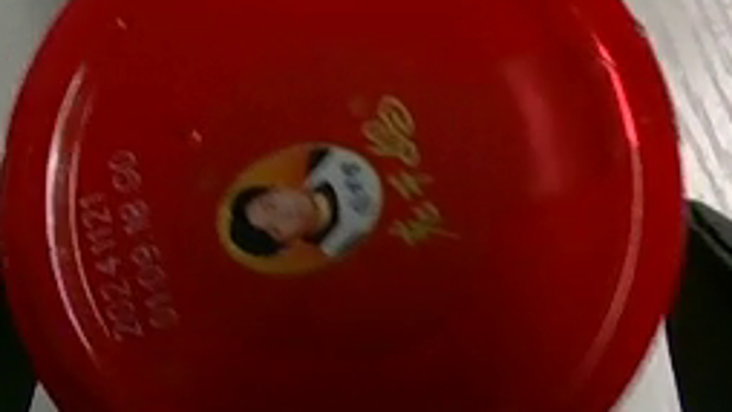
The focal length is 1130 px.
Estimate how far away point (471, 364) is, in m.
0.10
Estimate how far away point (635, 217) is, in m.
0.10
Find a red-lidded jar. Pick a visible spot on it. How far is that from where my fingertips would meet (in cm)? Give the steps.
Where the fingertips would meet: pixel (356, 226), depth ≈ 14.9 cm
Red-lidded jar: pixel (341, 200), depth ≈ 10.5 cm
Ahead = object depth - fingertip depth = 10.5 - 14.9 = -4.4 cm
Right of the fingertips ≈ 0.0 cm
Down from the fingertips ≈ -0.7 cm
Total distance = √(ahead² + right² + down²) = √((-4.4)² + 0.0² + (-0.7)²) = 4.5 cm
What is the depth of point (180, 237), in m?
0.11
